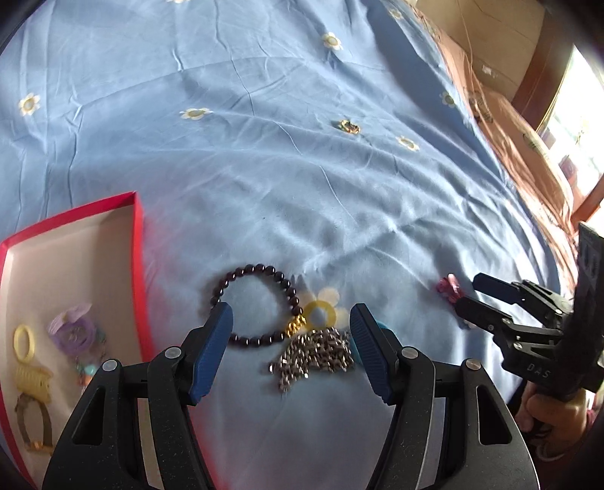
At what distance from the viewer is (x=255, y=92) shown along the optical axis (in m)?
0.31

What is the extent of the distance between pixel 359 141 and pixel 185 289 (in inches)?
11.10

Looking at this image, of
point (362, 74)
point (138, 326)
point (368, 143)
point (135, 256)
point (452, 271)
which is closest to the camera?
point (138, 326)

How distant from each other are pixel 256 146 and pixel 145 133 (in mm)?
157

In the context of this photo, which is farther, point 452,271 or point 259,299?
point 452,271

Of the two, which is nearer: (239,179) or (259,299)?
(259,299)

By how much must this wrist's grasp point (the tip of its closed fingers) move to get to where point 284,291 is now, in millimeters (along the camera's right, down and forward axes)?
(-4, -2, 41)

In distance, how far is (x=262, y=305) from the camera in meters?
0.16

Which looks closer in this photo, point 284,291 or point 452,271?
point 284,291

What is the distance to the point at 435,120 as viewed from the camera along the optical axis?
16.54 inches

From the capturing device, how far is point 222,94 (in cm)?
29.3

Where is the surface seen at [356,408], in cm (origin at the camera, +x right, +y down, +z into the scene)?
(4.4, 10.6, 12.2)

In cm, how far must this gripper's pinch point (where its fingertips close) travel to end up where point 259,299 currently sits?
4.1

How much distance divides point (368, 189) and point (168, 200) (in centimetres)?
20.1

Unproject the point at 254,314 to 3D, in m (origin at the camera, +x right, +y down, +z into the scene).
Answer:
(-0.026, 0.047, 0.158)

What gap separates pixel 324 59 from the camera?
355 millimetres

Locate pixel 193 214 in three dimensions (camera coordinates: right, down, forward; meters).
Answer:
(-0.087, -0.030, 0.194)

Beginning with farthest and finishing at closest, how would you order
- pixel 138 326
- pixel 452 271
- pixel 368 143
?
pixel 368 143 → pixel 452 271 → pixel 138 326

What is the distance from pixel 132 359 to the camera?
0.12 metres

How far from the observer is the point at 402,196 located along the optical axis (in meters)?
0.24

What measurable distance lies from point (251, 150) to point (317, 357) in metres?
0.21

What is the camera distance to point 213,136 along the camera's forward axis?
0.24 m

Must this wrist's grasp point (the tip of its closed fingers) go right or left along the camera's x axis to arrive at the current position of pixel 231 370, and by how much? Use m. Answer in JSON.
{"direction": "left", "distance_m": 0.038}

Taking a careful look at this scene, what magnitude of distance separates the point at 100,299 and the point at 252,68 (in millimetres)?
402

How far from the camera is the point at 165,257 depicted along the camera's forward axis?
0.17 meters

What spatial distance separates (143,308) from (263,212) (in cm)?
12.8

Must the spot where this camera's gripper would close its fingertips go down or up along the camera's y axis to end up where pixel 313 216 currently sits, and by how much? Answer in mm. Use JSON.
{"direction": "up", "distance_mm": 63}
